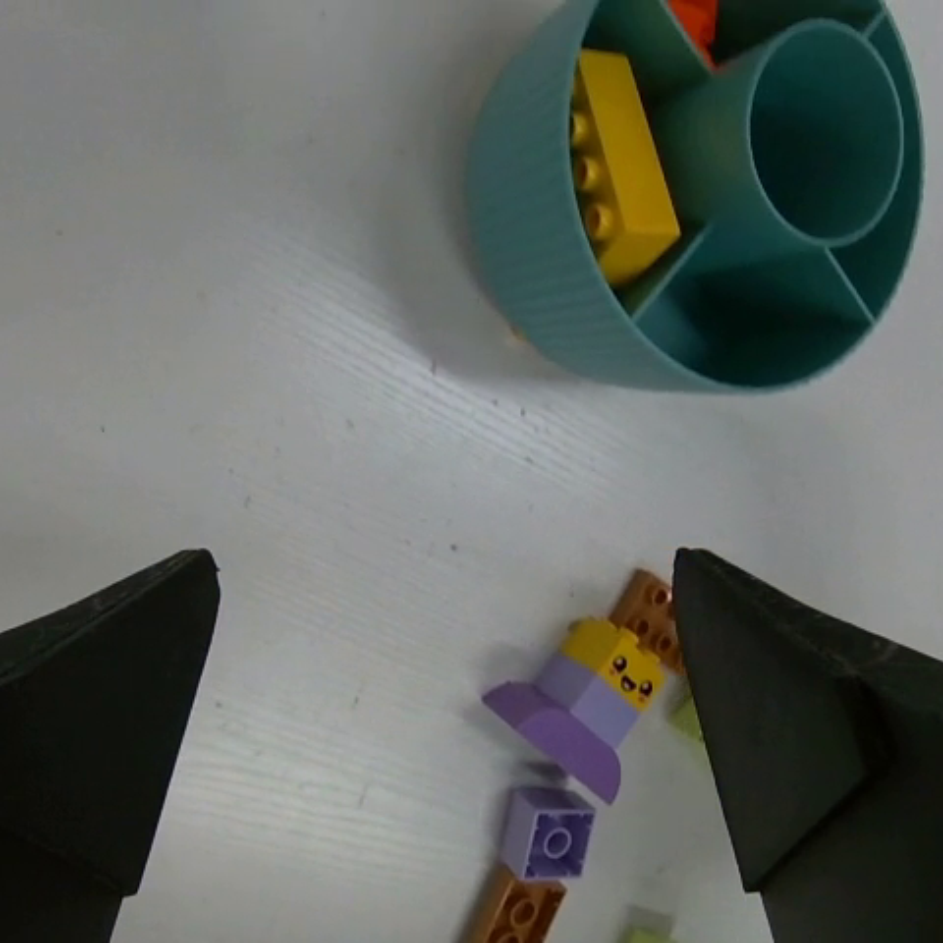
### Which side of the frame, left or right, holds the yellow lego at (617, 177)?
Right.

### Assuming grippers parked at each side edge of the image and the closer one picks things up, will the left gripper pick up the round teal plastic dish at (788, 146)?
No.

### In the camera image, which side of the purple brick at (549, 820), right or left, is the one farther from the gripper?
Right.

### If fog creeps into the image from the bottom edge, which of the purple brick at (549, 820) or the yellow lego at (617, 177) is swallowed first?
The purple brick.

